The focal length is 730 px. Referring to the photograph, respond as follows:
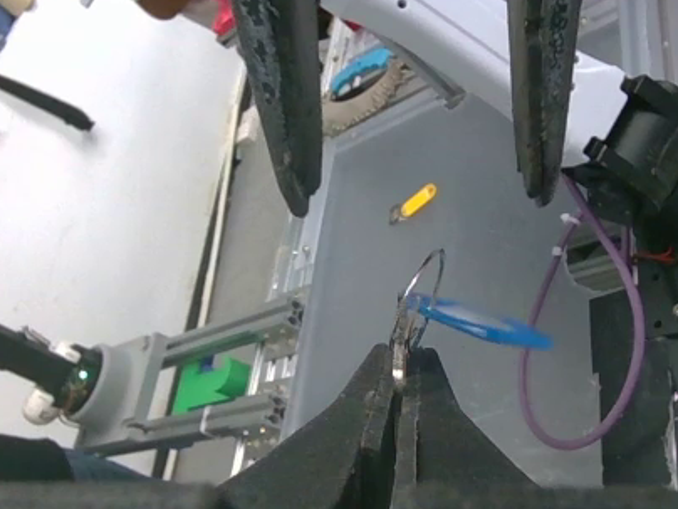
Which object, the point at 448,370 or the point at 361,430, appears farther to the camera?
the point at 448,370

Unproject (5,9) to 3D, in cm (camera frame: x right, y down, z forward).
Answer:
(-113.6, -84.4, 267.7)

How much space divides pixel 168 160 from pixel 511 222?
2323mm

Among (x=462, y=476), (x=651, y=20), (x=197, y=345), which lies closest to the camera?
(x=462, y=476)

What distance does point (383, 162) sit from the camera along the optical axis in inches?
35.43

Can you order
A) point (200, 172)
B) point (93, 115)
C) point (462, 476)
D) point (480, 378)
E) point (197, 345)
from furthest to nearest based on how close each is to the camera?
point (200, 172)
point (93, 115)
point (197, 345)
point (480, 378)
point (462, 476)

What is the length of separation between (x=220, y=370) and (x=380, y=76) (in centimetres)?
44.1

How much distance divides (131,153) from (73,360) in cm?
187.2

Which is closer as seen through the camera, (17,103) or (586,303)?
(586,303)

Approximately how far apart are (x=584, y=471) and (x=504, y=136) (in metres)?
0.369

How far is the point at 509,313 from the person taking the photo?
640 mm

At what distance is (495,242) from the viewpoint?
69.2 centimetres

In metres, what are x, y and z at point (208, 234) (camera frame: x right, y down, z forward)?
(-0.488, -0.076, 2.878)

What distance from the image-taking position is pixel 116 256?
102.26 inches

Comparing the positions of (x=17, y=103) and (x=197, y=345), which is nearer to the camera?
(x=197, y=345)

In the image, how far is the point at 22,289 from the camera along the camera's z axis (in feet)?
7.748

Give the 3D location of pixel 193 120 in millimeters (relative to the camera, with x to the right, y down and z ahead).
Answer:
(-565, -532, 2994)

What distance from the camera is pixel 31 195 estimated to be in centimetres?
246.5

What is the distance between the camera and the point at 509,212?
0.696 meters

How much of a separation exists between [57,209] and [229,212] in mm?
633

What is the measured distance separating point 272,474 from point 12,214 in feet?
8.332

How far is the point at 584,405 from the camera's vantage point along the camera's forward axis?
542 millimetres

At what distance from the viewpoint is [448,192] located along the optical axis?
2.556 ft
